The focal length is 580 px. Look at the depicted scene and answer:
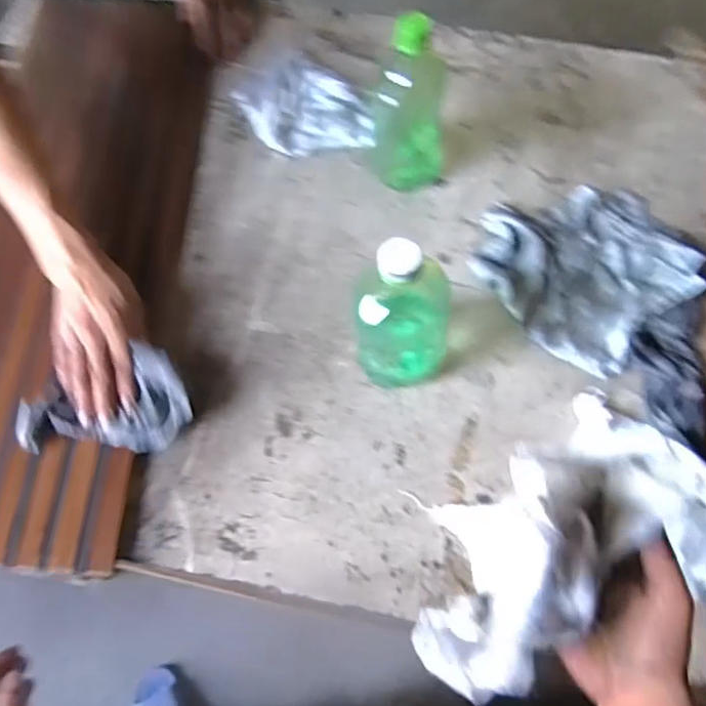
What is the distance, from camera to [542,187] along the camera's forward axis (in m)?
0.752

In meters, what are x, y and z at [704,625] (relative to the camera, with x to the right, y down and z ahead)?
(0.311, 0.243, 0.524)

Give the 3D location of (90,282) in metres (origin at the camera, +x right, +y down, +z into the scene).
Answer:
(-0.263, -0.070, 0.571)

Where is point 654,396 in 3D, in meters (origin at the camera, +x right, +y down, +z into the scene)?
(0.308, 0.046, 0.624)

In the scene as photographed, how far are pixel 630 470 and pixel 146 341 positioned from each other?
44.6 cm

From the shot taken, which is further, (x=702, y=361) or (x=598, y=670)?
(x=702, y=361)

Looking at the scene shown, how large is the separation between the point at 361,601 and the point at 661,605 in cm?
26.3

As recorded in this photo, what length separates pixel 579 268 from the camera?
685mm

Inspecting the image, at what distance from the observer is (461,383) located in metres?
0.624

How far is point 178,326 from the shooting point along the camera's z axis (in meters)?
0.612

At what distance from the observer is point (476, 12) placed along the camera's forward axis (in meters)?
2.471

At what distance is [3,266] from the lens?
613 mm

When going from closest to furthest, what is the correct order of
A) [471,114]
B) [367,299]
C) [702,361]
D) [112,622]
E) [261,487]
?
[367,299] → [261,487] → [702,361] → [471,114] → [112,622]

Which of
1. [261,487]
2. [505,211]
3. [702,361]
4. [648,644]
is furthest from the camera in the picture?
[505,211]

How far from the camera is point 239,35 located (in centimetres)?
84.2

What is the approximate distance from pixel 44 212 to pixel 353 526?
43.7 cm

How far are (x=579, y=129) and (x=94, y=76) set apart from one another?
641 mm

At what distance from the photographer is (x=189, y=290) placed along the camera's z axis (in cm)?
64.1

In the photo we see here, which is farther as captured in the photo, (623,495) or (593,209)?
(593,209)

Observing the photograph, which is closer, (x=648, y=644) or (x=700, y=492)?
(x=648, y=644)

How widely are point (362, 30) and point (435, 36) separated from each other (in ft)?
0.344

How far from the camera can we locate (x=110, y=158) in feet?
2.350

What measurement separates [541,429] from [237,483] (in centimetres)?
31.4
